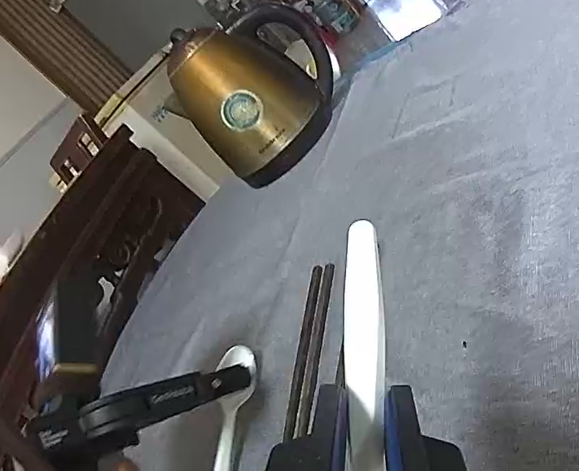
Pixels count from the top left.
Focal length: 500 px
[request] Depth of the spot at pixel [212, 308] from the viewer? (Unit: centimetres) A rough figure will do.
[reply] 48
[request] So how far away from us is the spot at pixel [539, 39] in this picture? (Unit: centimetres) A rough figure will do.
[reply] 35
[request] For the log: distance between the spot at pixel [15, 168] and the spot at pixel [21, 144]? (Unit: centimetres) A rough figure will do.
[reply] 16
[request] Need to know the nearer one: the spot at pixel [21, 144] or the spot at pixel [284, 261].
[reply] spot at pixel [284, 261]
[request] Is the spot at pixel [39, 230] more distant from the camera than 110cm?
[reply] no
